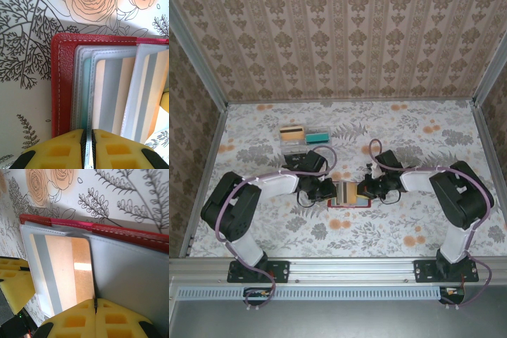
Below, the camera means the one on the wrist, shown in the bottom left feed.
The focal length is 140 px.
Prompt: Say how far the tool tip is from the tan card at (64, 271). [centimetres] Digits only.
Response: 3.2

